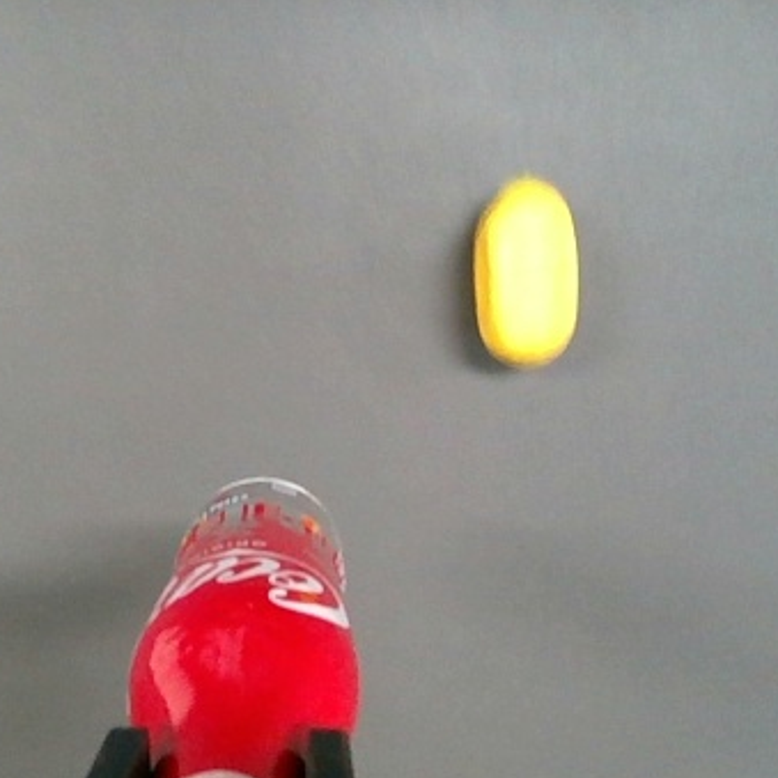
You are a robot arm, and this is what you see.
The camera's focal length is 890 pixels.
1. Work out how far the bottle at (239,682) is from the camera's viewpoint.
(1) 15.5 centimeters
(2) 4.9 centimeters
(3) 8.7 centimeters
(1) 15.5 centimeters
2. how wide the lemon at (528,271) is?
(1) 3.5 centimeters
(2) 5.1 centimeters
(2) 5.1 centimeters
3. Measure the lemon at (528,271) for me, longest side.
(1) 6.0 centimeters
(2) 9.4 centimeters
(2) 9.4 centimeters
